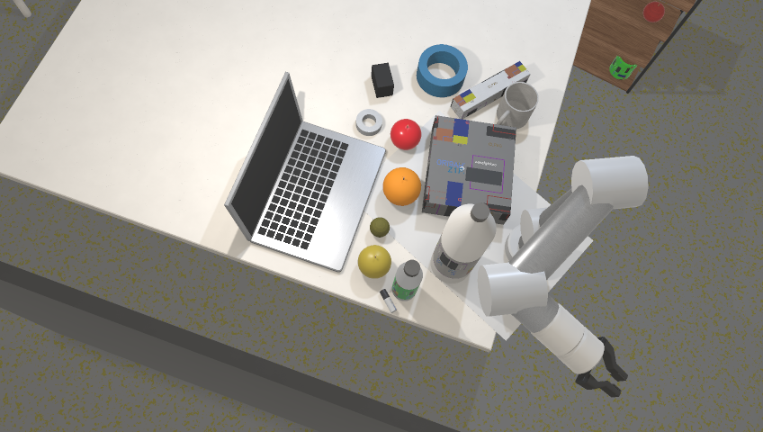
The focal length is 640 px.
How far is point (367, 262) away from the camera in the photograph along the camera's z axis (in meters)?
1.297

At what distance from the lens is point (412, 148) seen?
142.9 cm

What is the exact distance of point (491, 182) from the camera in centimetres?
137.5

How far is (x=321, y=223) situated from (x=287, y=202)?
0.089 m

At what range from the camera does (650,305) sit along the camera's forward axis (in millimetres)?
2167

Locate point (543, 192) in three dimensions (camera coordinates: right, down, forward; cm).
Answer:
(57.9, -8.5, 229.2)

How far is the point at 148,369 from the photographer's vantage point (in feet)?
6.548

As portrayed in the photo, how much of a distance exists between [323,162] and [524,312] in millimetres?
632

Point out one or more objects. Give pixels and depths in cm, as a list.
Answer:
- bottle [462, 242]: 113.1 cm

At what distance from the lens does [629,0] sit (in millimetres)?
2220

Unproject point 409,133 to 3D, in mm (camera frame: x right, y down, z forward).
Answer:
(62, -180, 1404)

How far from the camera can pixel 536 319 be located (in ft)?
3.144

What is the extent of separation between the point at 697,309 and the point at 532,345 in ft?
1.943

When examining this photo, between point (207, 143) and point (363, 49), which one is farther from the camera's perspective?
point (363, 49)

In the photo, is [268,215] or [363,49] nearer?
[268,215]

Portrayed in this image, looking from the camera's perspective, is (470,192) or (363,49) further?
(363,49)

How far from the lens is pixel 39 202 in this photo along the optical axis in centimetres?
216.5

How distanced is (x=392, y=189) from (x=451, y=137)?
183mm
